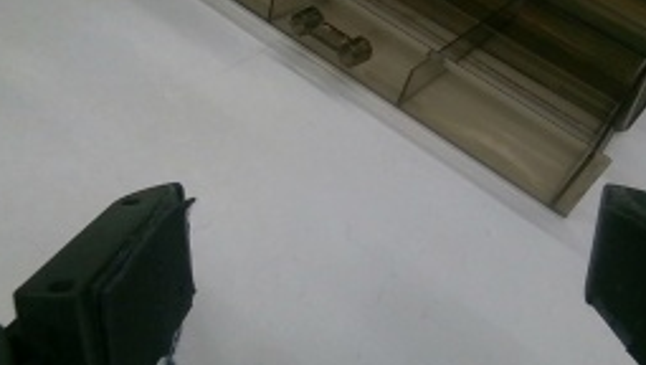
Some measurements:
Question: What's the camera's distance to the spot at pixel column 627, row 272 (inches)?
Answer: about 3.4 inches

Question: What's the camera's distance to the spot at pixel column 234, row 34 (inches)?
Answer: about 9.3 inches

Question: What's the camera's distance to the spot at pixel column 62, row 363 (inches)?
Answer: about 2.5 inches

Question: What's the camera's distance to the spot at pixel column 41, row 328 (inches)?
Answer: about 2.5 inches

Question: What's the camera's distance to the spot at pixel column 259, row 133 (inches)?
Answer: about 7.7 inches

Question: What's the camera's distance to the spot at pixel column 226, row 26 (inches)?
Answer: about 9.4 inches

